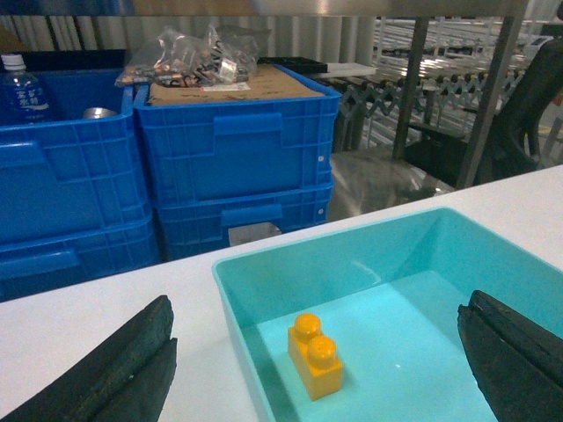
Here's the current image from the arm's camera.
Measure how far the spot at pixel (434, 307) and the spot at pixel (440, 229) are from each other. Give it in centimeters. It comes to 10.3 cm.
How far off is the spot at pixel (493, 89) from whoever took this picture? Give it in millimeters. The depth is 1099 mm.
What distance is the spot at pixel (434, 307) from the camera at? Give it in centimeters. Roughly 44.1 cm from the viewpoint.
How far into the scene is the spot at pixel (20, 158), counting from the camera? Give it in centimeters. 41.8 cm or so.
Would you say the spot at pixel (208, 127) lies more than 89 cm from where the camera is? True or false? false
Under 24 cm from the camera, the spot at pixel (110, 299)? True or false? false
